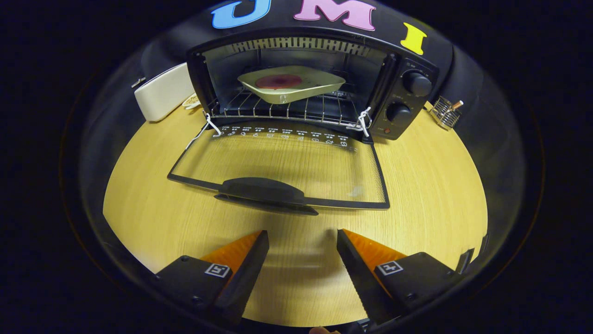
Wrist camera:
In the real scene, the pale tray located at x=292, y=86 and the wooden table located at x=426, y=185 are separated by 12 in, point to point.
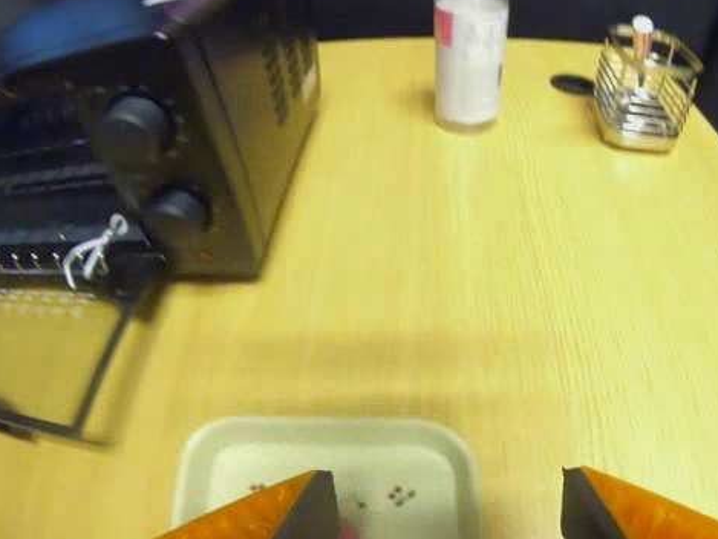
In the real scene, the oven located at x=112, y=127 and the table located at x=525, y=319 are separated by 10 in, point to point.
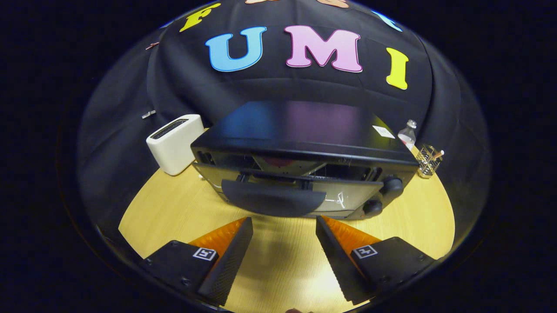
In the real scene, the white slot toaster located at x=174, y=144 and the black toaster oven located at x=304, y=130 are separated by 16 in, point to point.
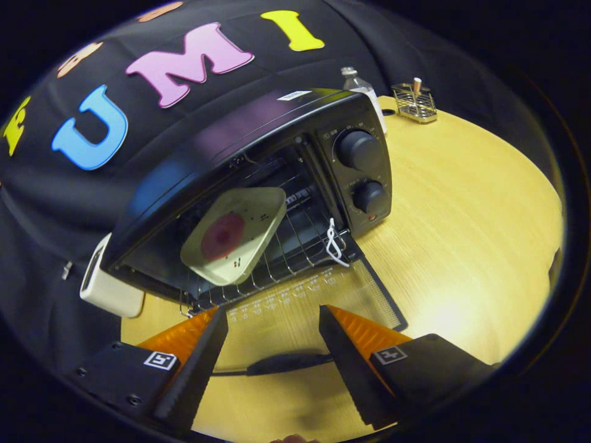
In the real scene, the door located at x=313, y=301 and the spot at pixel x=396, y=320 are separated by 4 in, point to point.
